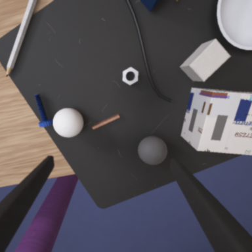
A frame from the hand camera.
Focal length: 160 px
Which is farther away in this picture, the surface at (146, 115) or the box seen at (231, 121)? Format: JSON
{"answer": "surface at (146, 115)"}
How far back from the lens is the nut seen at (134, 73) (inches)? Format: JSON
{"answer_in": 8.0}
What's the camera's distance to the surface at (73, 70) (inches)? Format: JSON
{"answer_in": 8.1}
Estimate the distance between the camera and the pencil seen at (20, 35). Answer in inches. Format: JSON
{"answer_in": 7.2}
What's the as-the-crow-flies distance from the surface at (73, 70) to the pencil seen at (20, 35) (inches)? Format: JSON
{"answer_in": 2.9}
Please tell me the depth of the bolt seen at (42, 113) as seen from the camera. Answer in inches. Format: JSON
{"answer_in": 8.2}
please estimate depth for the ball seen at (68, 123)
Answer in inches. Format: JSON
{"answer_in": 7.4}
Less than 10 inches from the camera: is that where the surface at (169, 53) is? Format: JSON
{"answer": true}
